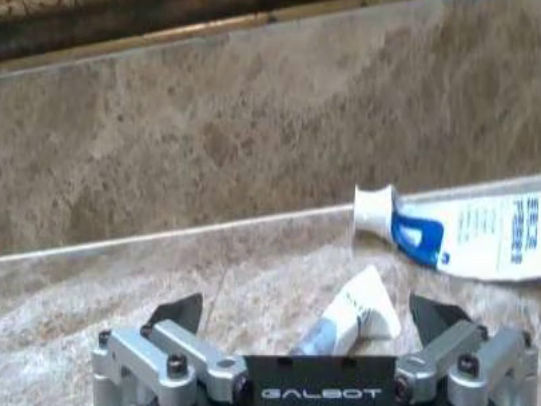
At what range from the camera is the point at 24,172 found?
37.8 cm

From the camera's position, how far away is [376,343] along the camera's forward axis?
0.255 m

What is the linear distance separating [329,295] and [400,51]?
153mm

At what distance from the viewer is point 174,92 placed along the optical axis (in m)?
0.350

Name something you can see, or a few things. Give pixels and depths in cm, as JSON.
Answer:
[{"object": "smaller white tube", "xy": [350, 313], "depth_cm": 24.4}]

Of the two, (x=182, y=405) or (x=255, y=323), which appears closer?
(x=182, y=405)

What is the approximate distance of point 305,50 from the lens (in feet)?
1.097

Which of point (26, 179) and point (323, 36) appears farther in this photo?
point (26, 179)

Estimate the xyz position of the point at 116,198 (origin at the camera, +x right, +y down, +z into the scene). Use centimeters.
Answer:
(-13.3, -0.4, 38.2)

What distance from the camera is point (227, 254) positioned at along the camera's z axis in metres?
0.350

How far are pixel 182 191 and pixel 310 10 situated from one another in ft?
0.513

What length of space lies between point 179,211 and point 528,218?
26.8cm

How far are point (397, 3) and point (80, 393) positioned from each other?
11.50 inches

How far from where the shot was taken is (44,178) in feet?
1.244

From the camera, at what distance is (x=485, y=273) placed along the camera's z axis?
0.277 metres

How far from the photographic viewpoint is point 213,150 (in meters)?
0.364

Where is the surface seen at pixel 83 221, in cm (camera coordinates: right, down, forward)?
(-16.5, 1.1, 39.0)

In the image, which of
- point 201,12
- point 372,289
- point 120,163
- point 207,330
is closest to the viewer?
point 372,289
